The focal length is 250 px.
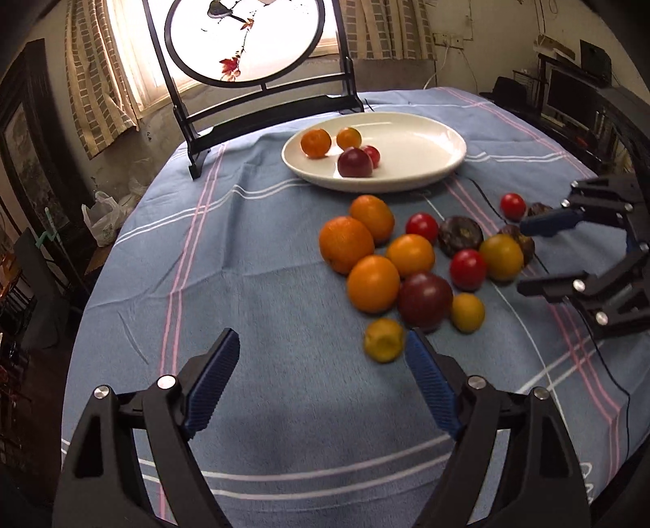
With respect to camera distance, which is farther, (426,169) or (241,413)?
(426,169)

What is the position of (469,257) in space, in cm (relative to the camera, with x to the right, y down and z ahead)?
(10.8, -0.7, 15.9)

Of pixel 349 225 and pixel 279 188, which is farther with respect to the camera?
pixel 279 188

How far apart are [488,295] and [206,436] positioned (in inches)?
9.17

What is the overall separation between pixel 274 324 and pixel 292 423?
0.075m

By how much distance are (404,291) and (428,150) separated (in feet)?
0.870

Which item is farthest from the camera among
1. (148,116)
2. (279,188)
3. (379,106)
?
(148,116)

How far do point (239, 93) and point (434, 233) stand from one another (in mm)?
1118

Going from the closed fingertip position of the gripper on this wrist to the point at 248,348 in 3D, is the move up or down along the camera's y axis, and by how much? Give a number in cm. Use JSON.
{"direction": "down", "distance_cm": 2.5}

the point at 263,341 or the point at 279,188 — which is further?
the point at 279,188

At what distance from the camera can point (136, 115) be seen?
0.778 metres

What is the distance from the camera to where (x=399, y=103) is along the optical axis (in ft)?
1.700

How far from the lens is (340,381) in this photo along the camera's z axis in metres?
0.147

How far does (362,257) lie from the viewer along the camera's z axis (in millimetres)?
183

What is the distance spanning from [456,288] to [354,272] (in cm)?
8.5

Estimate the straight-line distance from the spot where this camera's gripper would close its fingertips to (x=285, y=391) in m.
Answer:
0.054

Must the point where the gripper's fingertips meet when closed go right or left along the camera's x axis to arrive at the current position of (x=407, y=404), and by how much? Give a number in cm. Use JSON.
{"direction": "right", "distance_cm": 5.2}

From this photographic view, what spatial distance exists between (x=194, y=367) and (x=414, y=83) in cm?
137.8

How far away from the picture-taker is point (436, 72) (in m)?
0.869

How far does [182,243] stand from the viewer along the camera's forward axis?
26.9 cm

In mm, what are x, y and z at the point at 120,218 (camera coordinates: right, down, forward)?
(-906, -219, 842)

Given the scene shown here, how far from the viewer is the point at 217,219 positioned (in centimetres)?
28.0

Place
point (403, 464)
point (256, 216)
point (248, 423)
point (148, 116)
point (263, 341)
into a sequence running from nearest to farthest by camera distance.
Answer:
point (403, 464)
point (248, 423)
point (263, 341)
point (256, 216)
point (148, 116)

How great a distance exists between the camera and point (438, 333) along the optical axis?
15.6 centimetres

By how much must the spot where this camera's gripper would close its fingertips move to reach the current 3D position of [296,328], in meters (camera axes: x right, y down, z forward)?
(-0.018, 0.010, 0.047)

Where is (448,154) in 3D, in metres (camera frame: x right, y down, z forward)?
(0.174, -0.154, 0.285)

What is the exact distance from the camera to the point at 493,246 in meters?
0.158
